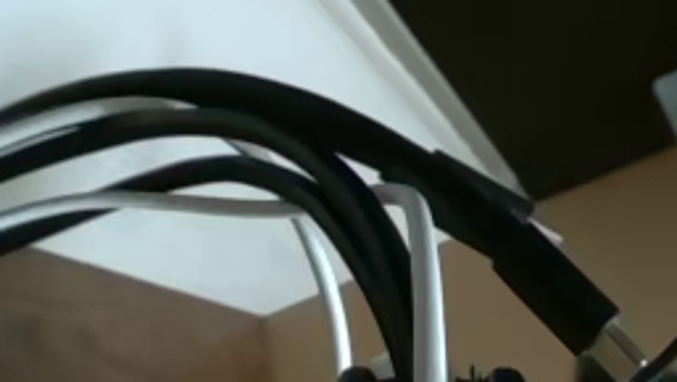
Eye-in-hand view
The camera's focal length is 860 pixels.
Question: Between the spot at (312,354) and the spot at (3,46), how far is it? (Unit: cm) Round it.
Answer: 71 cm

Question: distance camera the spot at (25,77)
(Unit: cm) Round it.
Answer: 56 cm

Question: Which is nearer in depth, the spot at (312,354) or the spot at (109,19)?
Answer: the spot at (109,19)

